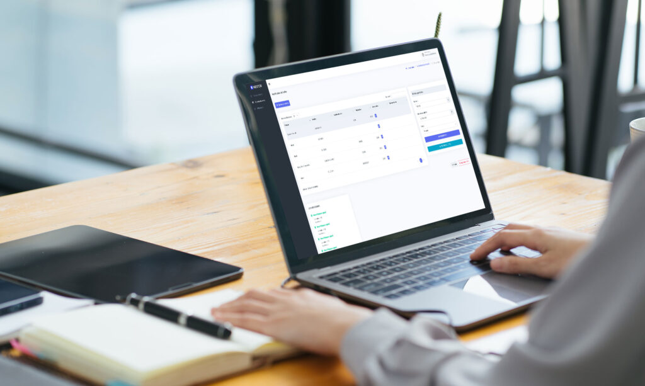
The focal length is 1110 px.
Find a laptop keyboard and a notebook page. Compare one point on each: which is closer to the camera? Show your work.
Laptop keyboard: pixel (422, 267), depth ~ 113.8 cm
Notebook page: pixel (129, 331), depth ~ 98.2 cm
Comparison: 98.2 < 113.8
Closer to the camera: notebook page
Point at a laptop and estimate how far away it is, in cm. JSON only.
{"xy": [380, 183], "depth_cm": 119.8}
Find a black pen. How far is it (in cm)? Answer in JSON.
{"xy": [179, 317], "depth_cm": 100.3}
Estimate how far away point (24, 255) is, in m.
1.213
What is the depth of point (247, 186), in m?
1.534
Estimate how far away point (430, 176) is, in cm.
123.4
